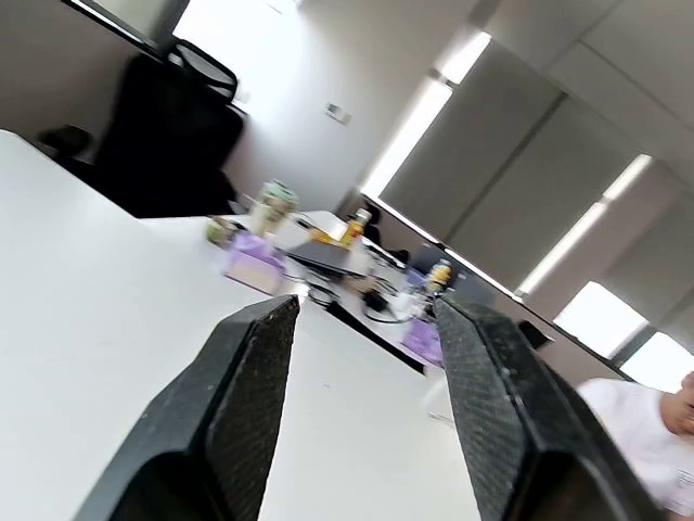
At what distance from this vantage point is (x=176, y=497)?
53mm

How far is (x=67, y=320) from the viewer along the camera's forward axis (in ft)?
1.02

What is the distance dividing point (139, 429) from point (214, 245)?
2.149ft

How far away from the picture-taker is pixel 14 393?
232mm

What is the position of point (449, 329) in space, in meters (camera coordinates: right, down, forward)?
(0.024, 0.013, 0.087)

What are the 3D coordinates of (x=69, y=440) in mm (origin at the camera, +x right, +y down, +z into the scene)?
(-203, 111, 230)

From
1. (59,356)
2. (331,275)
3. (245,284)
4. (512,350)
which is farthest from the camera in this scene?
(331,275)

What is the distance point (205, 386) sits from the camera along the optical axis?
2.31 inches

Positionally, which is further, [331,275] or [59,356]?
[331,275]

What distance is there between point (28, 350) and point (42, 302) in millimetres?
67

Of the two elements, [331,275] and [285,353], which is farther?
[331,275]

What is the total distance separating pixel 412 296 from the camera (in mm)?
984

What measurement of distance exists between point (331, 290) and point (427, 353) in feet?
0.95

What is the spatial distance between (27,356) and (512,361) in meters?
0.36

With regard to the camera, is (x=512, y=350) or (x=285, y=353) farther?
(x=285, y=353)

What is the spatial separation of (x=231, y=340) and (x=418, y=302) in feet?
3.04

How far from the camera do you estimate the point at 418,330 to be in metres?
0.84

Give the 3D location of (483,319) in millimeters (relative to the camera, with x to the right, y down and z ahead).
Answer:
(27, 8, 73)

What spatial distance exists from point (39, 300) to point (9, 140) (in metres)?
0.41

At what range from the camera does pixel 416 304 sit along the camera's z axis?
0.97 meters

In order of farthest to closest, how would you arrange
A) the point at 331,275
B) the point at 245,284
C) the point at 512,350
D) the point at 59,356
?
the point at 331,275
the point at 245,284
the point at 59,356
the point at 512,350

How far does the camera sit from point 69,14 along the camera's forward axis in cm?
98.0

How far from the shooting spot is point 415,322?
842 mm
